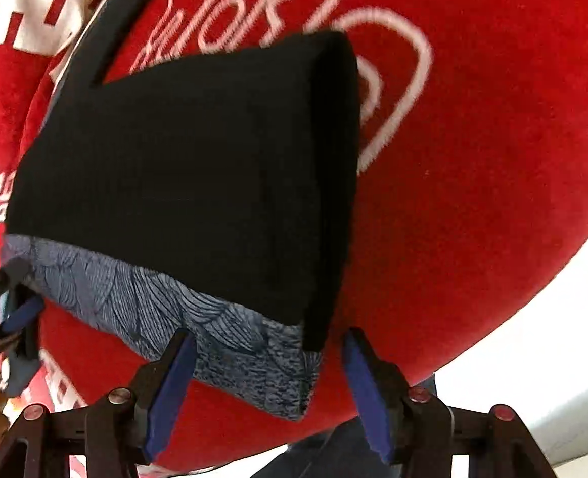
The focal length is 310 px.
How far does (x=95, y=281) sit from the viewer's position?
0.525ft

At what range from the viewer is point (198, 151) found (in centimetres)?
11.5

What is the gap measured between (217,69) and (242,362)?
12.2 centimetres

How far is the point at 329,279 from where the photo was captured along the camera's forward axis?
102 mm

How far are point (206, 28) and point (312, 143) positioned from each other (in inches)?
3.87

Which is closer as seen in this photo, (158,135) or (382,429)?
(382,429)

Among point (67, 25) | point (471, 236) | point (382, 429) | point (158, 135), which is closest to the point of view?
point (382, 429)

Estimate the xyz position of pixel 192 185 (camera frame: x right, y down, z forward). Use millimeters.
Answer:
(-40, -22, 118)

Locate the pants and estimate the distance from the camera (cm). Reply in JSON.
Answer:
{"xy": [184, 168], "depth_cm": 11.9}

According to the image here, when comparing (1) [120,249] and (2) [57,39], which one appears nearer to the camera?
(1) [120,249]

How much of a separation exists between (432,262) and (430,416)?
0.174ft

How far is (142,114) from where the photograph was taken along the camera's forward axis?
129mm

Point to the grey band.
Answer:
(193, 320)

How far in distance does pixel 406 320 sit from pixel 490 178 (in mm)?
59

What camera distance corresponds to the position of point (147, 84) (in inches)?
5.14

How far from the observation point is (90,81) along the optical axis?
18.4 centimetres

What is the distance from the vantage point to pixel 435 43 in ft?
0.287

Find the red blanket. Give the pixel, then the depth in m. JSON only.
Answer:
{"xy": [504, 163], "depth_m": 0.085}

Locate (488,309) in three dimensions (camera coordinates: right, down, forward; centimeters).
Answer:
(7.1, 2.4, 9.5)

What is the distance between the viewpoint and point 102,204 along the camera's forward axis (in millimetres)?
148
